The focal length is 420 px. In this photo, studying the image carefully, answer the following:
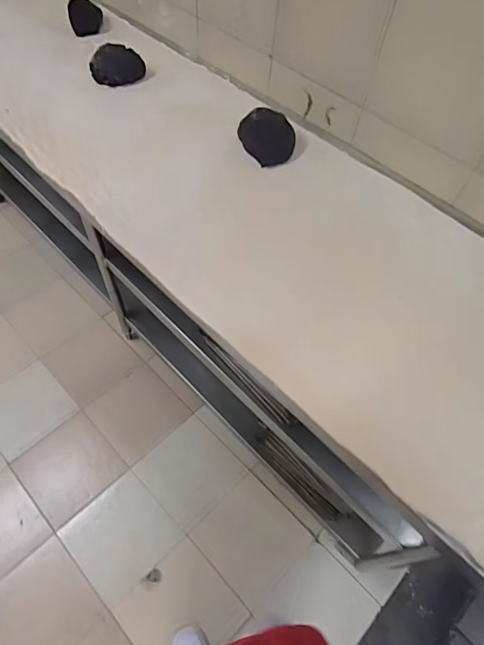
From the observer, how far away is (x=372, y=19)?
3.045 feet

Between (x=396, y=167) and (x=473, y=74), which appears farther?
(x=396, y=167)

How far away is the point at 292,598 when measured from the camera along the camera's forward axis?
4.042ft

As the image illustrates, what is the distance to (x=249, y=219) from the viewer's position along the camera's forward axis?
1011mm

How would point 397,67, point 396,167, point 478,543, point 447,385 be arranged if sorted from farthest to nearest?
point 396,167 > point 397,67 > point 447,385 > point 478,543

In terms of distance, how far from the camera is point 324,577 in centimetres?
127.7

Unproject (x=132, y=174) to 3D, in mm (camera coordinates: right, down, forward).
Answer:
(-264, -355, 1012)

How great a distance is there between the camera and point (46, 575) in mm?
1275

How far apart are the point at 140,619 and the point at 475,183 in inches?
57.98

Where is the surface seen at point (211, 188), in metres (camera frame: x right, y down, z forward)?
(-0.076, -0.325, 1.027)

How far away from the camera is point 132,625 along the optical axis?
1.194 meters

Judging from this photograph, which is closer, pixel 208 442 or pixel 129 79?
pixel 129 79

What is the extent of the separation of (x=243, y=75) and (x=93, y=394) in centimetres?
120.6

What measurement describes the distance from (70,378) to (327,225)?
1162mm

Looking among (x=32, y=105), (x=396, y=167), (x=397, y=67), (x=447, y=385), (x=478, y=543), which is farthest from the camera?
(x=32, y=105)

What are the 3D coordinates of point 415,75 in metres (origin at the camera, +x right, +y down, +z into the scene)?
(0.368, -0.524, 0.924)

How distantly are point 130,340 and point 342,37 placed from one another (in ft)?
3.983

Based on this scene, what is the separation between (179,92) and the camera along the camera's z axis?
4.324ft

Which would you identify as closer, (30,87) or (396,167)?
(396,167)

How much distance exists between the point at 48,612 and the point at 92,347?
912 millimetres

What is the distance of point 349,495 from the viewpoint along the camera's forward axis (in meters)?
1.008

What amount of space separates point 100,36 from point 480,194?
1.324 meters

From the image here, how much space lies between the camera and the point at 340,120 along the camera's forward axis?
110.4 centimetres
